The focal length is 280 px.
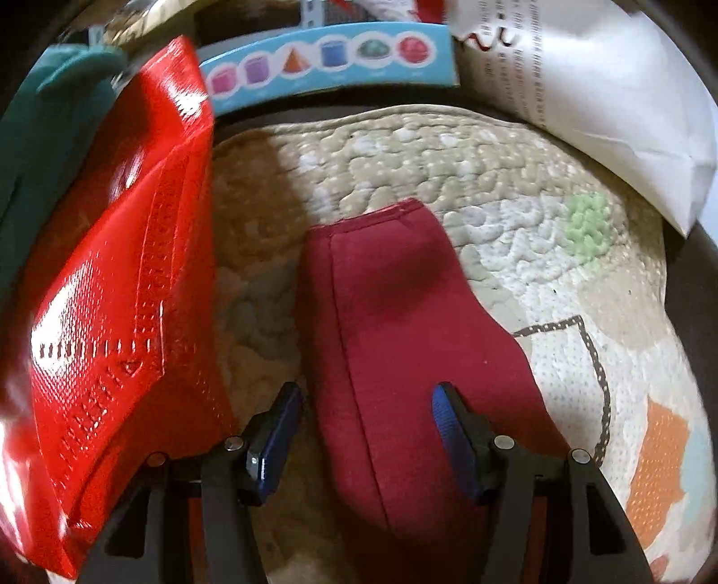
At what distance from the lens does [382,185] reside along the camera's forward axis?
0.147 m

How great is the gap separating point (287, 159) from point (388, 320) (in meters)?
0.110

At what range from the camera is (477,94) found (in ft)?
0.548

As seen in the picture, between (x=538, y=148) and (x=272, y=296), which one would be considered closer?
(x=272, y=296)

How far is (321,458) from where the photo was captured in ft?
0.354

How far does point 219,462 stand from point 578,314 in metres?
0.204

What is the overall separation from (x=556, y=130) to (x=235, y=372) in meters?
0.298

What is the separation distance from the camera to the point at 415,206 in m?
0.135

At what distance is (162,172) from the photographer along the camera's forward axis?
0.070m

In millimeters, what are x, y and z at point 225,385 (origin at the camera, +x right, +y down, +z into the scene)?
(-68, 34, 126)

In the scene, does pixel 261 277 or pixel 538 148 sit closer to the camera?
pixel 261 277

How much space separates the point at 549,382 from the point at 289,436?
129 millimetres

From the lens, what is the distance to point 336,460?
0.104 m

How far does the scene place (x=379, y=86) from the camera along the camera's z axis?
0.499 ft

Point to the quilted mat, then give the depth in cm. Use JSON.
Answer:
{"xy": [516, 189], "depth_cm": 16.0}

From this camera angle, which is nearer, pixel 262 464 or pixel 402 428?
pixel 262 464

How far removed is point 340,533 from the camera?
9.1 cm

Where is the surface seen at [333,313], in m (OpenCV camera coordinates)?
(-0.013, -0.002, 0.129)

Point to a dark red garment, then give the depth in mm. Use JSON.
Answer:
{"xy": [404, 315], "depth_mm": 131}
